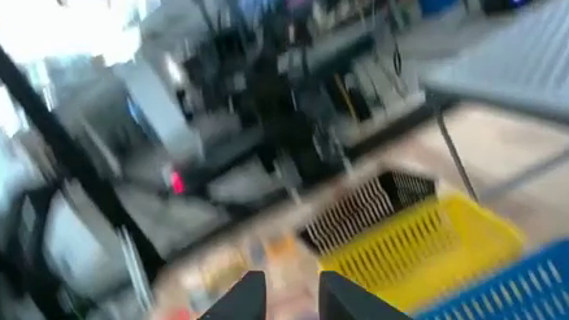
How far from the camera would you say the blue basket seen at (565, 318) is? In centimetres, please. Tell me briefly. Roughly 29.4 centimeters from the viewpoint.
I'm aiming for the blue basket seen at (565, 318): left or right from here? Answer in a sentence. Pretty sure it's right.
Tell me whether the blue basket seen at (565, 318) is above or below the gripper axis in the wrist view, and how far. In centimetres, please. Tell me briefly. A correction of 11.5 centimeters down.
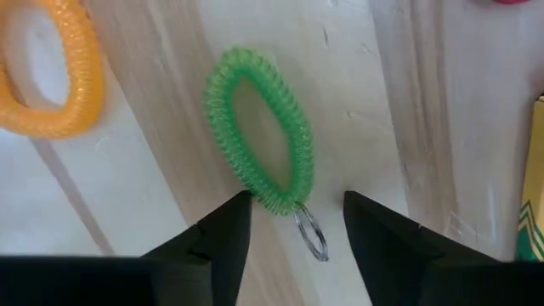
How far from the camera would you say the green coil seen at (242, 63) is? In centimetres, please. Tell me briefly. Roughly 9.3 centimeters from the viewpoint.
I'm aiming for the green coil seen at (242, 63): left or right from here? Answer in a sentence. Pretty sure it's left.
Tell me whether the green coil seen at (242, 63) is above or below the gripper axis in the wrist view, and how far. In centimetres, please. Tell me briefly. A correction of 5.2 centimeters up.
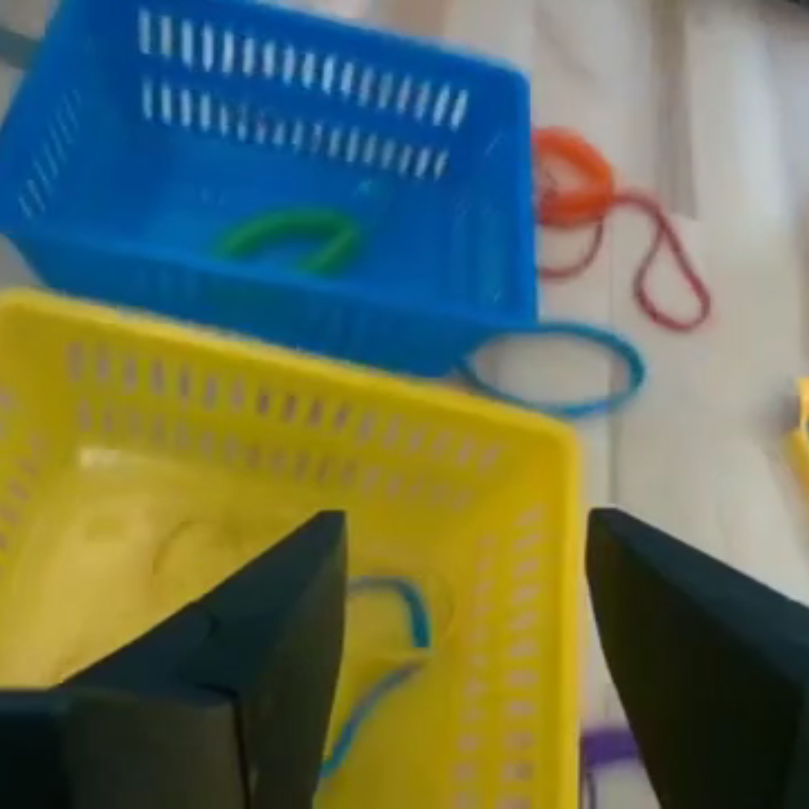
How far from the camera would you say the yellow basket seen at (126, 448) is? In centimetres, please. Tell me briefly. Roughly 21.4 centimeters from the viewpoint.
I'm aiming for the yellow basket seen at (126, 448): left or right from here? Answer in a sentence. Pretty sure it's left.
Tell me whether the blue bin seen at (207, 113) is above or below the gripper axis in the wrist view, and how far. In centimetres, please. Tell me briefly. A correction of 6.7 centimeters up.
